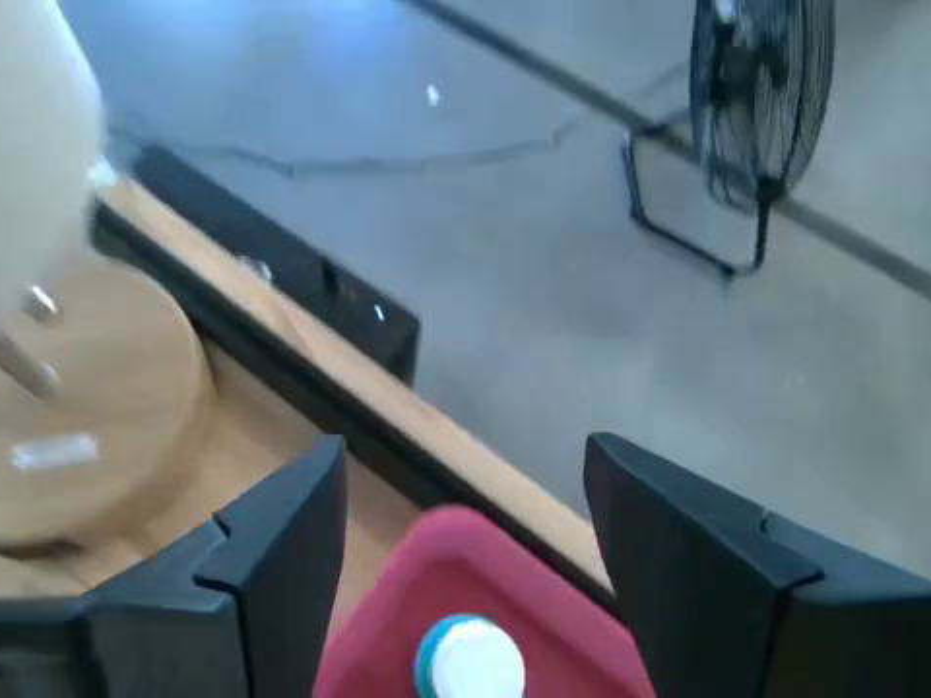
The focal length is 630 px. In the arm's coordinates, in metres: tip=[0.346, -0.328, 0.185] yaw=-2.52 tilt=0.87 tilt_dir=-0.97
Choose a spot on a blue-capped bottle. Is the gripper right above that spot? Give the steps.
Blue-capped bottle: pixel (468, 658)
Where the gripper would land: (434, 601)
Error right in the image ≈ 0.007 m
Error up in the image ≈ -0.027 m
Image right, in the arm's axes = (cos(yaw), sin(yaw)) = (cos(-2.52), sin(-2.52)) = (-0.813, -0.582)
Image up, in the arm's axes = (-sin(yaw), cos(yaw)) = (0.582, -0.813)
Move = error right * image right + error up * image up = 0.007 * (-0.813, -0.582) + (-0.027) * (0.582, -0.813) = (-0.021, 0.018) m
Goal = tip + move = (0.346, -0.328) + (-0.021, 0.018) = (0.325, -0.310) m
Distance to move = sqrt((-0.021)^2 + 0.018^2) = 0.028 m
Lined up (within 0.02 m)? 0.028 >= 0.02, so no
